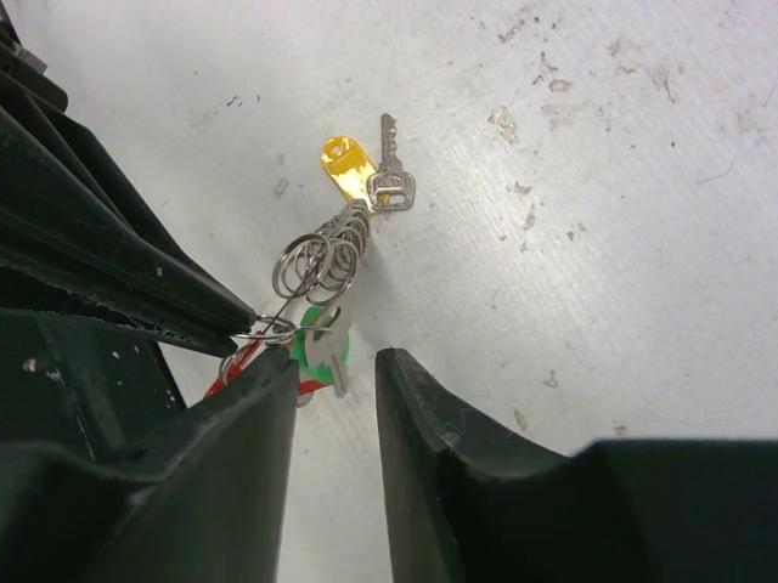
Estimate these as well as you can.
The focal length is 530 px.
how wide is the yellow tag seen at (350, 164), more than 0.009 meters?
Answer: Yes
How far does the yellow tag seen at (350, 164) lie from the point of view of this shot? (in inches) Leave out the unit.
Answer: 11.2
